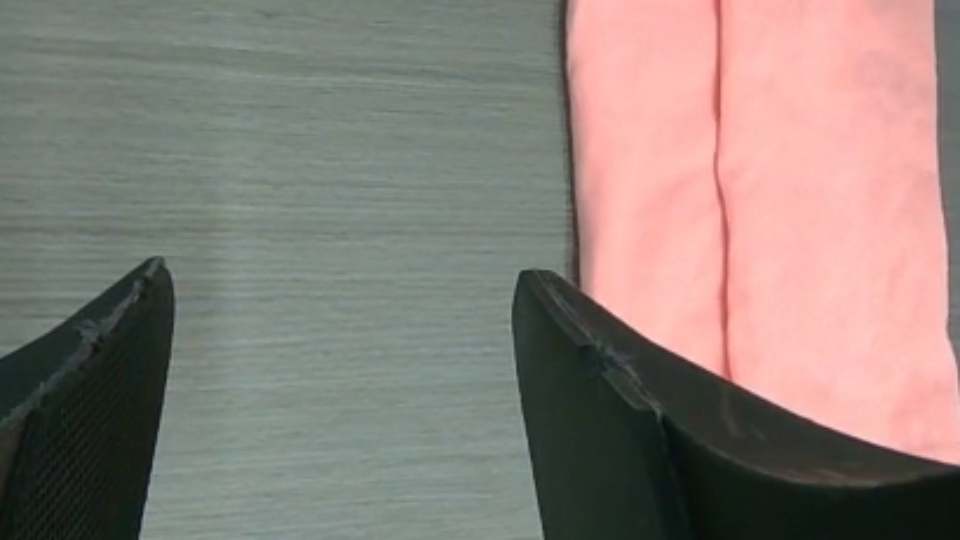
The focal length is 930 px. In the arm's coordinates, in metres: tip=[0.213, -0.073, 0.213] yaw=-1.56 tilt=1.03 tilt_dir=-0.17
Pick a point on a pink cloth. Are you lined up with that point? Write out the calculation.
Pink cloth: at (752, 57)
Going straight down, the gripper lands at: (204, 285)
Offset right in the picture ≈ 0.243 m
Offset up in the picture ≈ 0.100 m
Picture right, in the arm's axes = (cos(yaw), sin(yaw)) = (cos(-1.56), sin(-1.56)) = (0.011, -1.000)
Picture up, in the arm's axes = (-sin(yaw), cos(yaw)) = (1.000, 0.011)
Move = offset right × picture right + offset up × picture up = 0.243 × (0.011, -1.000) + 0.100 × (1.000, 0.011) = (0.103, -0.242) m
Target = tip + move = (0.213, -0.073) + (0.103, -0.242) = (0.316, -0.315) m
Distance to move = √(0.103² + (-0.242)²) = 0.263 m
Lined up (within 0.02 m)? 0.263 ≥ 0.02, so no
